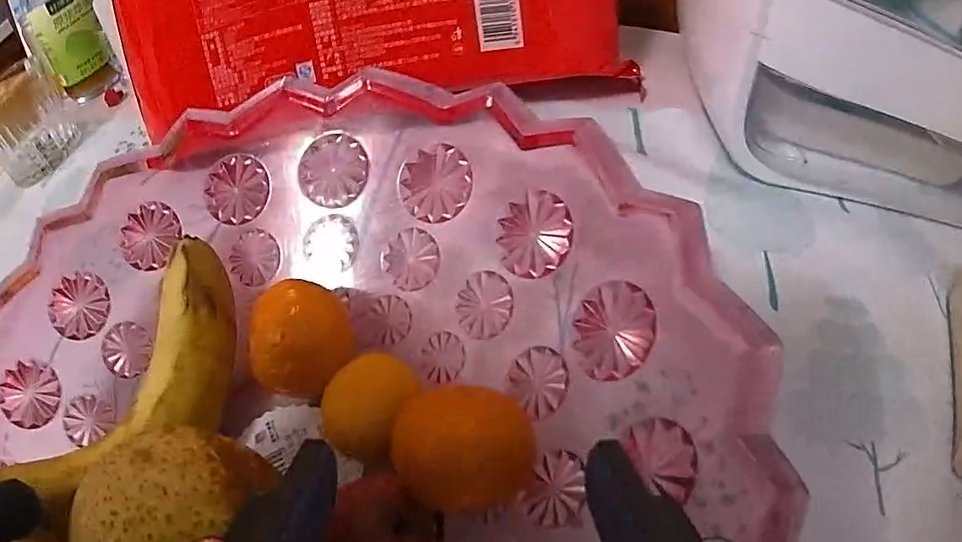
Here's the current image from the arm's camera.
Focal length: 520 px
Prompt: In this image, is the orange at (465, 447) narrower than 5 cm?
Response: yes

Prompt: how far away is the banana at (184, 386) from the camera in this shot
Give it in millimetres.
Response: around 154 mm

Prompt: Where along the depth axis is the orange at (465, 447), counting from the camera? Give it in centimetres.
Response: around 12.6 cm

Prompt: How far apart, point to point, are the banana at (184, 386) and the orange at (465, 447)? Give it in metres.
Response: around 0.098 m

